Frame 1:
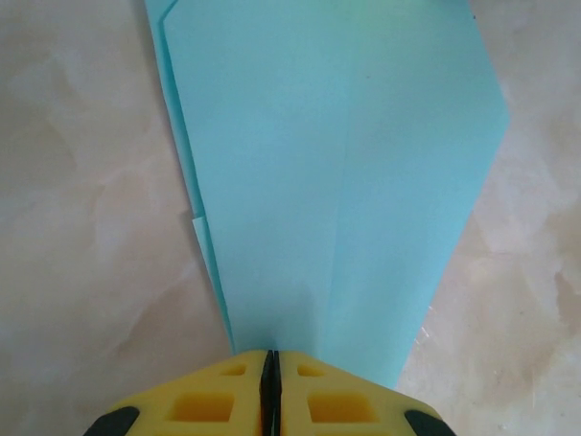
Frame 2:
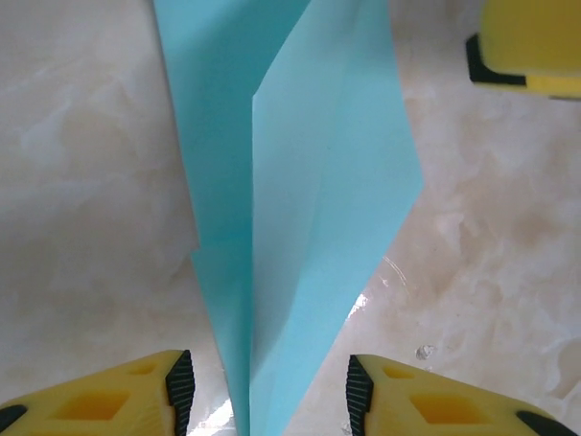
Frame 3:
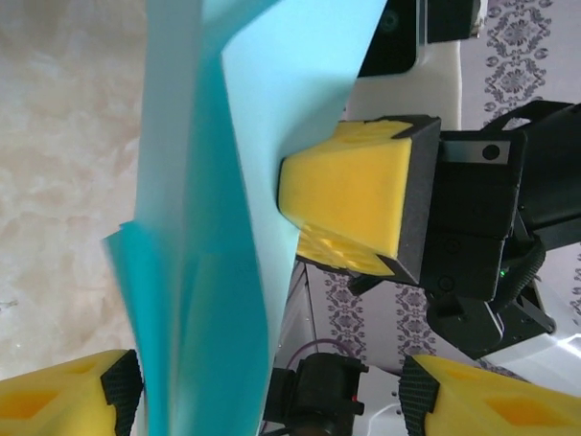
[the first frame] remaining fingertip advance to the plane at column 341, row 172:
3.0 centimetres
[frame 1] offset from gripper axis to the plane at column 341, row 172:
1.9 centimetres to the right and 4.2 centimetres up
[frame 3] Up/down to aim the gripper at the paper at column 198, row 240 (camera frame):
up
